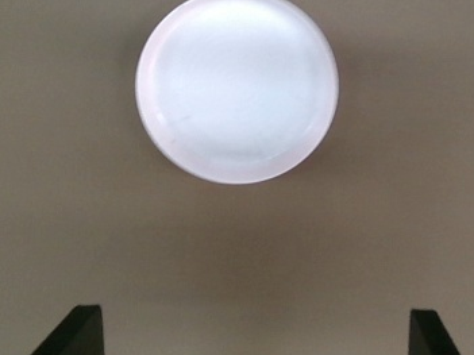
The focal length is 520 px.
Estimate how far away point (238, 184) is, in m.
0.531
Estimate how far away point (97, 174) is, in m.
0.519
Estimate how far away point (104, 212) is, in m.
0.530
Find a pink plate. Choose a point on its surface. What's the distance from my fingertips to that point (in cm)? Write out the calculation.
Where the fingertips would meet: pixel (260, 321), depth ≈ 16.4 cm
Pink plate: pixel (237, 87), depth ≈ 50.0 cm
Ahead = object depth - fingertip depth = 50.0 - 16.4 = 33.6 cm
Right of the fingertips ≈ -4.5 cm
Down from the fingertips ≈ -10.2 cm
Distance = √(ahead² + right² + down²) = √(33.6² + (-4.5)² + (-10.2)²) = 35.4 cm
